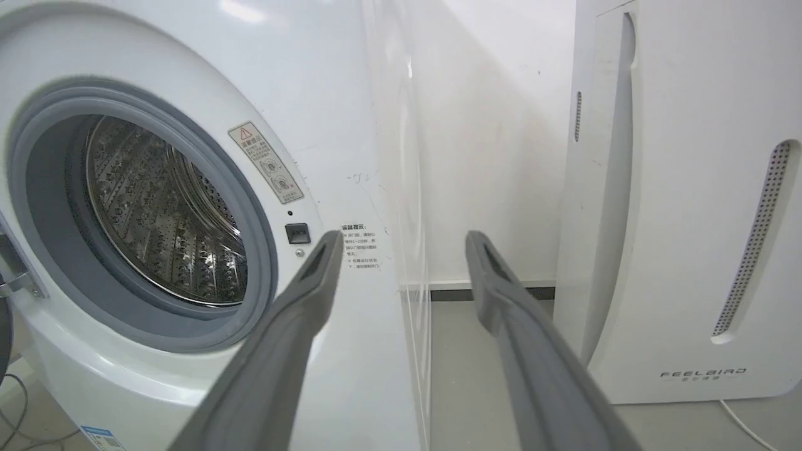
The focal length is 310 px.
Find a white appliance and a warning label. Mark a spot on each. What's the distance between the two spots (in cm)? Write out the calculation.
White appliance: pixel (689, 187), depth ≈ 38.0 cm
Warning label: pixel (265, 163), depth ≈ 28.5 cm
Gap in the image plane ≈ 49.3 cm
Depth gap = 38.0 - 28.5 = 9.5 cm
Straight-line distance = sqrt(gap in the image plane^2 + depth gap^2) = sqrt(49.3^2 + 9.5^2) = 50.2 cm
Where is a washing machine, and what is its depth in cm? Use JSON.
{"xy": [351, 94], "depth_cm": 23.6}
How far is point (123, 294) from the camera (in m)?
0.436
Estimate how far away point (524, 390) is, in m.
0.066
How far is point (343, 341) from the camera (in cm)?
33.7
